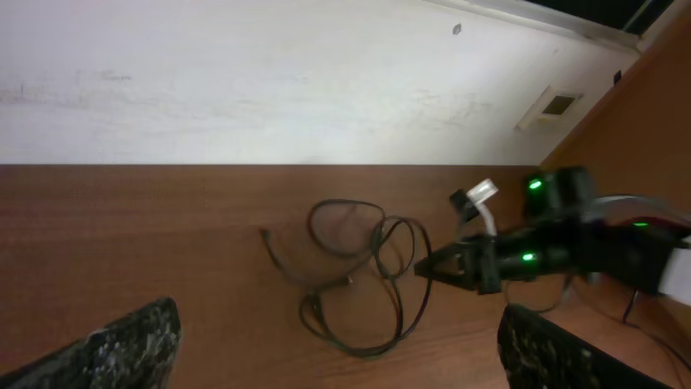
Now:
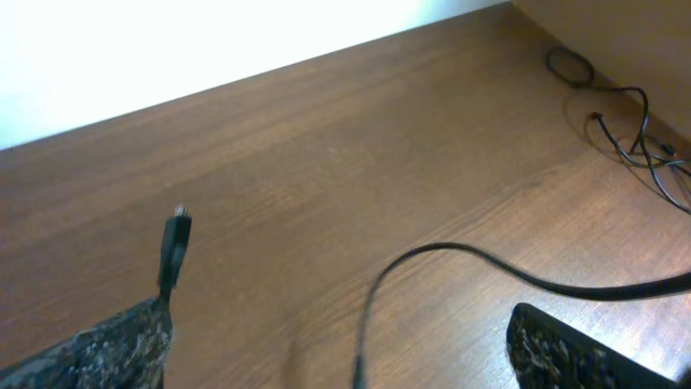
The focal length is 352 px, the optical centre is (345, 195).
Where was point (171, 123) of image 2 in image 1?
[248, 181]
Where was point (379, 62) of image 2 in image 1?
[418, 183]
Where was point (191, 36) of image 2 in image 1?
[288, 127]
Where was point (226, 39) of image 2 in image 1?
[310, 135]
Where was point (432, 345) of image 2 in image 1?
out of view
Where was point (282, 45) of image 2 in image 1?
[347, 150]
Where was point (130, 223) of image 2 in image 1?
[195, 244]
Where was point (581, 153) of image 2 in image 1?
[575, 308]
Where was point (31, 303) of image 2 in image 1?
[108, 278]
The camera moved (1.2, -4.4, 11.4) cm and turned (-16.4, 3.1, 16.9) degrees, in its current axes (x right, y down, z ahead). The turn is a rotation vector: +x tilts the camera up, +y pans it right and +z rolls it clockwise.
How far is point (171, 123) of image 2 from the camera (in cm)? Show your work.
Same point in image 1: (248, 181)
Lens distortion: small
Corrected for the turn = (248, 181) rotated by (16.4, -3.1, -16.9) degrees = (208, 111)
Parallax in x = 208 − 171 = 37 px
Pixels from centre = 208 − 345 = -137 px
Depth = (focal length × move right − pixels from centre × move ahead) ÷ parallax = (352 × 1.2 − (-137) × 11.4) ÷ 37 = (422.4 − (-1561.8)) ÷ 37 = 1984.2 ÷ 37 = 53.6 cm
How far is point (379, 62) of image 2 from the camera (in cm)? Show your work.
Same point in image 1: (418, 183)
Lens distortion: small
Corrected for the turn = (418, 183) rotated by (16.4, -3.1, -16.9) degrees = (380, 61)
Parallax in x = 380 − 379 = 1 px, too small to triangulate
Depth by eye ≈ 69.6 cm
